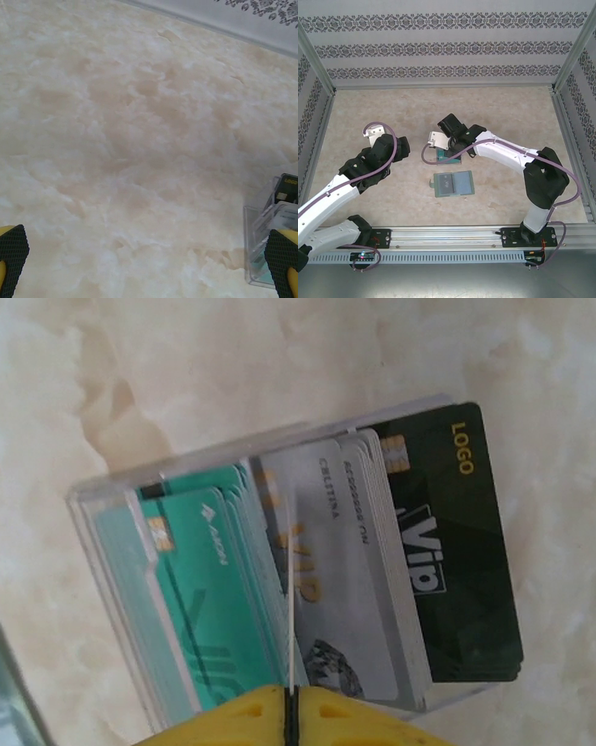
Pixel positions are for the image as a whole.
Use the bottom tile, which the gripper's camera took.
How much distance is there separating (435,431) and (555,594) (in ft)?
0.57

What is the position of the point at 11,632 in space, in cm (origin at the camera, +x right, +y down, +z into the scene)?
(-9.9, 3.8, 16.1)

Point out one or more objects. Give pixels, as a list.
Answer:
- clear tray (102, 538)

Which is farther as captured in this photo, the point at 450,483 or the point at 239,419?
the point at 239,419

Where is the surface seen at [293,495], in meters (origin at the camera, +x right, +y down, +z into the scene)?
(-0.001, -0.008, 0.145)

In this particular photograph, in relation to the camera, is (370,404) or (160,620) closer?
(160,620)

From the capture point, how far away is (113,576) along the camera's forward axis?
16.7 cm

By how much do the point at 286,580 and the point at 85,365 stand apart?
102mm

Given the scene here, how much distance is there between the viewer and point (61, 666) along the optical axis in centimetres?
16.9

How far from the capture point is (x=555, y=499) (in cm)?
25.9

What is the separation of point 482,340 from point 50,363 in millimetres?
189

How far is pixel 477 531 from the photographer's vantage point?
0.15 m

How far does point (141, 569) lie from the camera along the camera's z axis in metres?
0.15

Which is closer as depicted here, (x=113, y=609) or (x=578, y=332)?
(x=113, y=609)

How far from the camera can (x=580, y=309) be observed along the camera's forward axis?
0.25 meters

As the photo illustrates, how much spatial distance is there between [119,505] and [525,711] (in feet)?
0.80

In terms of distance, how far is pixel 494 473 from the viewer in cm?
24.0

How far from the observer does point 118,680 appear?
6.97 inches
